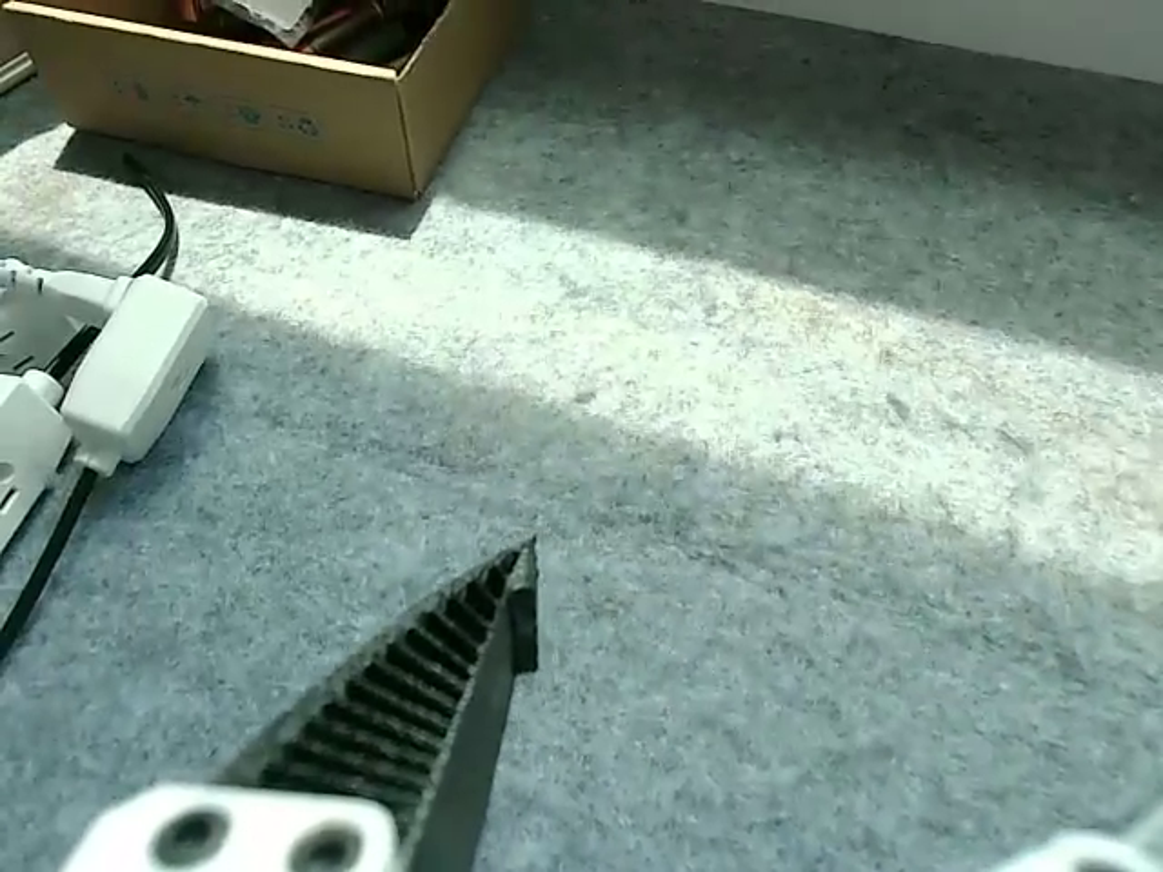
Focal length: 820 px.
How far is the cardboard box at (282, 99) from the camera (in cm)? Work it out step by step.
Real size ≈ 15.7 cm
Edges: (55, 99), (473, 99)
Size in the image = 473 − 55 = 418 px
Distance = focal length × real size / size in the image = 820 × 15.7 / 418 = 30.8 cm
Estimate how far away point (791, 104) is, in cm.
34.7
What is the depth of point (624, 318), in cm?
27.5
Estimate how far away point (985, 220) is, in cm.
30.8
